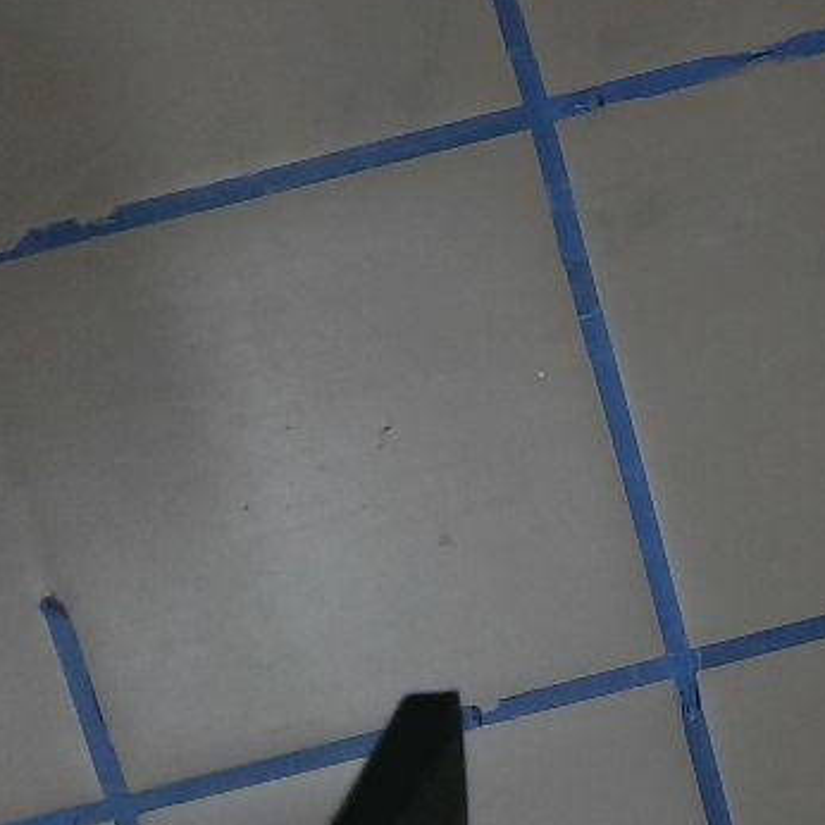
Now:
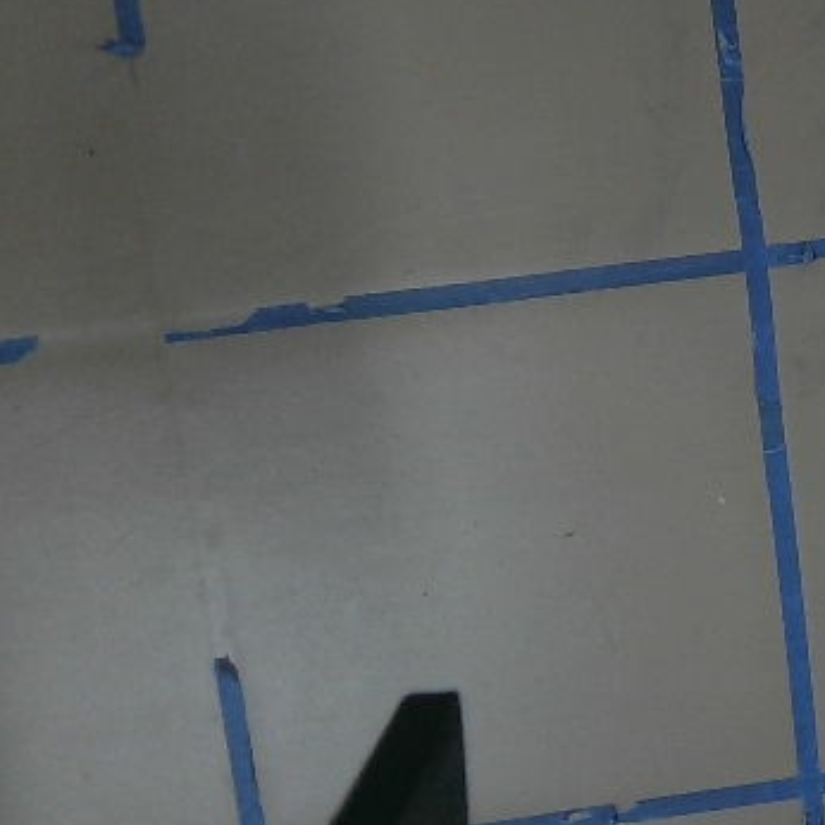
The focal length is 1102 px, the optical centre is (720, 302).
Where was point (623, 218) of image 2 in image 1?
[391, 87]
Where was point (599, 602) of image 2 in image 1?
[428, 496]
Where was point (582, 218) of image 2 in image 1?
[348, 92]
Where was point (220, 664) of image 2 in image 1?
[47, 603]
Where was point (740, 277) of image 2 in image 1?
[525, 135]
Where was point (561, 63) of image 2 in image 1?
out of view
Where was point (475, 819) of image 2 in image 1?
[332, 735]
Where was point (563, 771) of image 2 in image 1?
[418, 677]
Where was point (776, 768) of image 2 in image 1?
[641, 650]
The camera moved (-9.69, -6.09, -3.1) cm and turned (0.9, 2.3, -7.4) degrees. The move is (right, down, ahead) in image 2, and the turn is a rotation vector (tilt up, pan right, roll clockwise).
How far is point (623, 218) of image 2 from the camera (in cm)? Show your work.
In image 1: (391, 87)
Lens distortion: small
Corrected for the turn = (391, 87) rotated by (-0.9, -2.3, 7.4) degrees = (373, 59)
Disparity in x = 373 - 623 = -250 px
Pixels from centre = 373 - 720 = -347 px
Depth = (focal length · move right - pixels from centre · move ahead) / disparity = (1102 · (-9.69) - (-347) · (-3.1)) / (-250) = (-10678.38 - 1075.7) / (-250) = -11754.08 / (-250) = 47.0 cm
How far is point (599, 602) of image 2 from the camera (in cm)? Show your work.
In image 1: (428, 496)
Lens distortion: small
Corrected for the turn = (428, 496) rotated by (-0.9, -2.3, 7.4) degrees = (355, 474)
Disparity in x = 355 - 599 = -244 px
Pixels from centre = 355 - 720 = -365 px
Depth = (focal length · move right - pixels from centre · move ahead) / disparity = (1102 · (-9.69) - (-365) · (-3.1)) / (-244) = (-10678.38 - 1131.5) / (-244) = -11809.88 / (-244) = 48.4 cm
